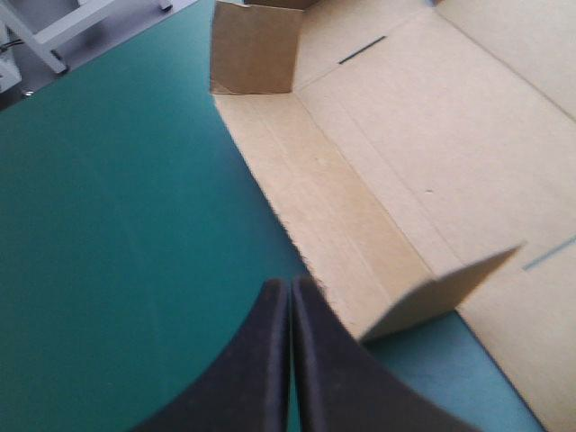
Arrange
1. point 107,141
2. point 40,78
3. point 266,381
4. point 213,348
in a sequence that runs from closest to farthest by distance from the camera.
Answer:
point 266,381 < point 213,348 < point 107,141 < point 40,78

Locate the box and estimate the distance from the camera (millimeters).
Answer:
(424, 153), 415 millimeters

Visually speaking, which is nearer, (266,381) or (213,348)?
(266,381)

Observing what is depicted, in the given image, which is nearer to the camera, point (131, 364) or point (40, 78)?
point (131, 364)

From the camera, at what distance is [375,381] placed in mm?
71

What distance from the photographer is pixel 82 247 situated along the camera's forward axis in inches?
18.51

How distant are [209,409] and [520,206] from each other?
36.5 cm

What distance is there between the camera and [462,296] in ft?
1.039

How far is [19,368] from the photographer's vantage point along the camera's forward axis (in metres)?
0.422

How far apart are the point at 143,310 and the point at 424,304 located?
0.255 meters

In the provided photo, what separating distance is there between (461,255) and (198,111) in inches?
12.96

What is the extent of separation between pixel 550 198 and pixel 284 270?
22.7 cm

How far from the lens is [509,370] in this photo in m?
0.313

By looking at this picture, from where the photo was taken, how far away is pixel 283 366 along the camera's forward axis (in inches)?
3.46

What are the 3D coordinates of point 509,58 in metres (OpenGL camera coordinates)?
(0.221, 0.133, -0.442)

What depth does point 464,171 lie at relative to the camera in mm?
395

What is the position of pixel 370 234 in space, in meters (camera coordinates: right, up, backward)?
(0.073, -0.035, -0.383)

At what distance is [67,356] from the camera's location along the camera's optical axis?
1.355ft
